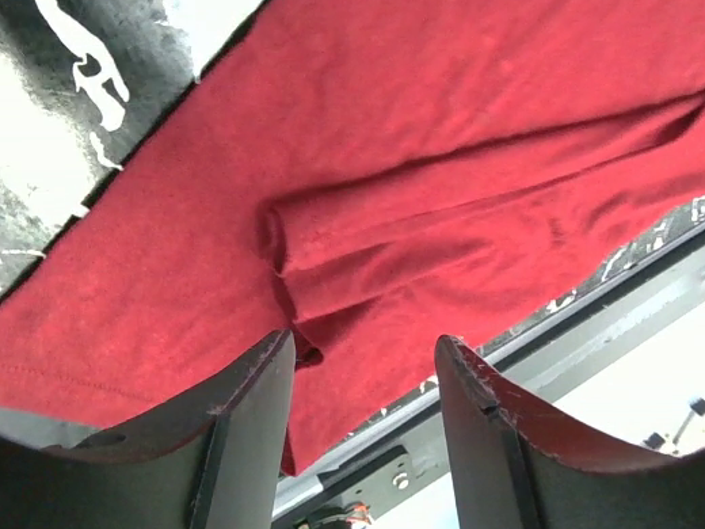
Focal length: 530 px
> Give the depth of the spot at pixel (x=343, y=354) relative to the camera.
It's about 0.311 m away.
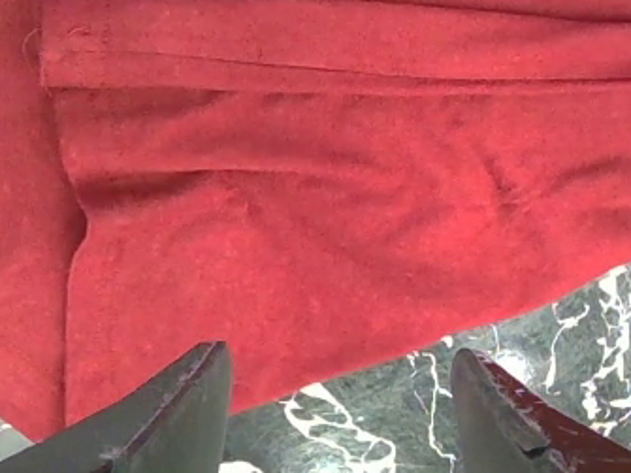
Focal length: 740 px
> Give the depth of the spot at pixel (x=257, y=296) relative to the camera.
It's about 0.329 m away.
